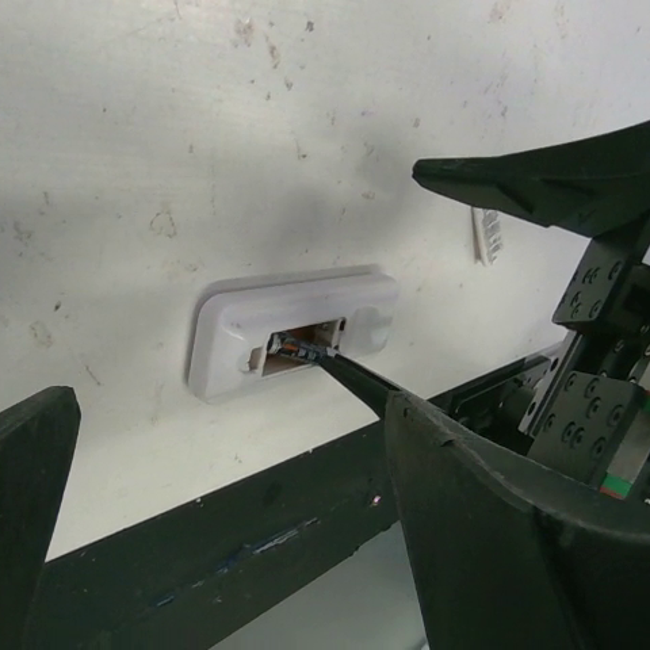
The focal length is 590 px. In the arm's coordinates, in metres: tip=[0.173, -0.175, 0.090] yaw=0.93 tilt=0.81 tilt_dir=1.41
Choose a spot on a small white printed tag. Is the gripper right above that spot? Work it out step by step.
Small white printed tag: at (486, 233)
Where the gripper would land: (73, 288)
Error right in the image: about 0.286 m
Error up in the image: about -0.052 m (measured parallel to the ground, though from here the point appears above the landing spot)
Image right, in the arm's axes = (cos(yaw), sin(yaw)) = (cos(0.93), sin(0.93)) = (0.598, 0.802)
Image up, in the arm's axes = (-sin(yaw), cos(yaw)) = (-0.802, 0.598)
Move = error right * image right + error up * image up = 0.286 * (0.598, 0.802) + (-0.052) * (-0.802, 0.598) = (0.213, 0.198) m
New position = tip + move = (0.173, -0.175) + (0.213, 0.198) = (0.386, 0.023) m
Distance to move = sqrt(0.213^2 + 0.198^2) = 0.291 m
Lined up (within 0.02 m)? 0.291 >= 0.02, so no
